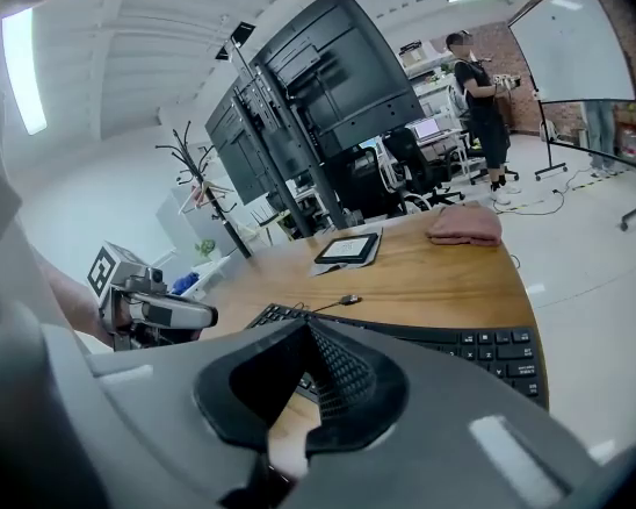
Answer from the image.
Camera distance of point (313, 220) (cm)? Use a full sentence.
The range from the camera to point (313, 220) is 317 cm.

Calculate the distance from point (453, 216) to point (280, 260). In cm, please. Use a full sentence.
The 3D distance between point (453, 216) and point (280, 260) comes to 56 cm.

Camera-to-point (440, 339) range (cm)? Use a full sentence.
Looking through the camera, point (440, 339) is about 16 cm away.

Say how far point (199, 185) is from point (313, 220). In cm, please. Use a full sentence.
A string stretched from point (199, 185) to point (313, 220) would measure 230 cm.

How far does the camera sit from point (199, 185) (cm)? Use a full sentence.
The estimated depth of point (199, 185) from the camera is 101 cm.

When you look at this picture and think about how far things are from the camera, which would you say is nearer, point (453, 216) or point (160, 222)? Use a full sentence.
In the comparison between point (453, 216) and point (160, 222), the closer to the camera is point (453, 216).

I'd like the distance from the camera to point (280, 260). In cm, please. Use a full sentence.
The camera's distance to point (280, 260) comes out to 66 cm.

